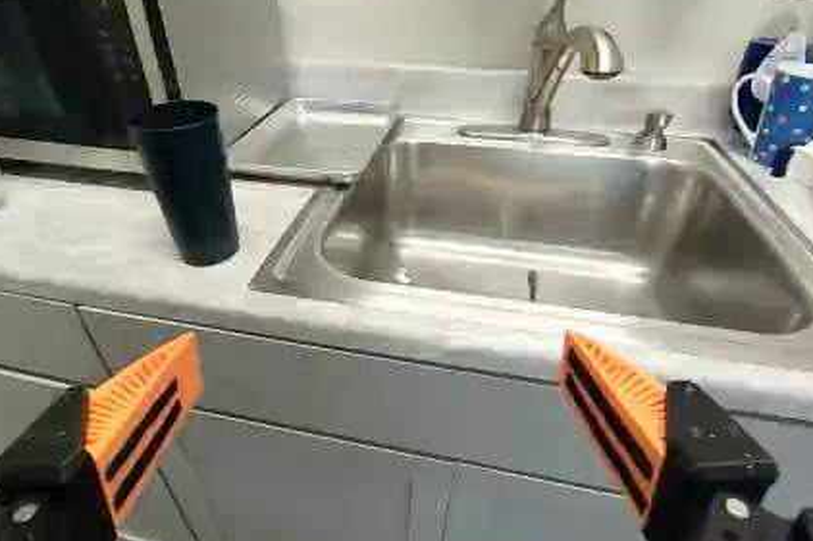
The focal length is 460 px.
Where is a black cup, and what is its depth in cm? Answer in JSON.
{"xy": [176, 135], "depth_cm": 43.1}
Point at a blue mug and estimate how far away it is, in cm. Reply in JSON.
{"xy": [806, 91], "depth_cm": 64.1}
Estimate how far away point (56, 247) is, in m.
0.563
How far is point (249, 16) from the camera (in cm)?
74.6
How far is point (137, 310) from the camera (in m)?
0.514
